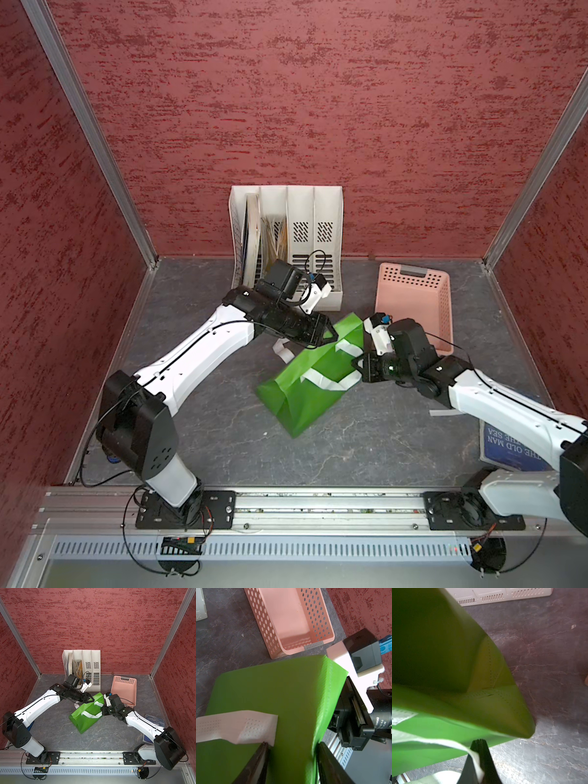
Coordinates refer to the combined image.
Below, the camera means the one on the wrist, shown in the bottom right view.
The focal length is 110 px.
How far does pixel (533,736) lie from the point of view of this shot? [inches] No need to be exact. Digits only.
7
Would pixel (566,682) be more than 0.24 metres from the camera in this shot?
No.
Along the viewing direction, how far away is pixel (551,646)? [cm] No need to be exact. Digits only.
20
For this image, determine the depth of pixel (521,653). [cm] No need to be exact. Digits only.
22
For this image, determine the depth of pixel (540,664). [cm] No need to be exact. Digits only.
21
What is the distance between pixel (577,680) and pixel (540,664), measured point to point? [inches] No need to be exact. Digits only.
2
